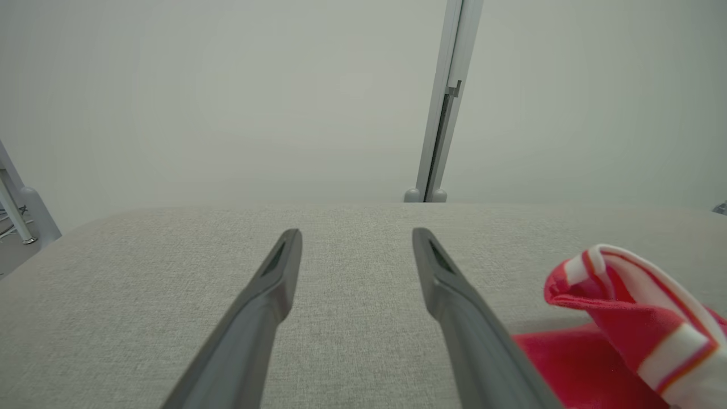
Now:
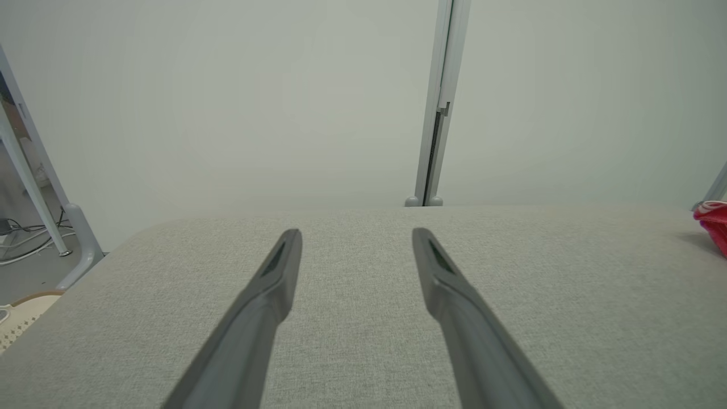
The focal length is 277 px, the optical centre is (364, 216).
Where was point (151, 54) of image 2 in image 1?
[111, 11]
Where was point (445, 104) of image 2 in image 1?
[456, 83]
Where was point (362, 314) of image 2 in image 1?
[347, 366]
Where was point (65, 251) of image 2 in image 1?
[29, 238]
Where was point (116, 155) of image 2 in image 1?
[75, 132]
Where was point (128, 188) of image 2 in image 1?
[90, 171]
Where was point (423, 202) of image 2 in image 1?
[425, 195]
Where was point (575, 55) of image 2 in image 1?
[605, 34]
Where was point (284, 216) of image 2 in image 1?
[258, 210]
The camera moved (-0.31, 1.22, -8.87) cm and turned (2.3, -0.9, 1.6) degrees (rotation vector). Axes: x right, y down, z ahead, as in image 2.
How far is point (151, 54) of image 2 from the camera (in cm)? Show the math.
Match in image 1: (111, 11)
Lens distortion: too large to triangulate
Estimated depth ≈ 60.0 cm
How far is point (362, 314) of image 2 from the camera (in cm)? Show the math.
Match in image 1: (347, 366)
Lens distortion: small
With the camera's turn undone = (347, 366) rotated by (-2.3, 0.9, -1.6) degrees = (355, 381)
Parallax in y = 381 - 314 = 67 px
Pixels from centre = 381 - 216 = 165 px
Depth = (focal length × move down - pixels from centre × move ahead) / parallax = (277 × 1.22 - 165 × (-8.87)) / 67 = (337.94 - (-1463.55)) / 67 = 1801.49 / 67 = 26.9 cm
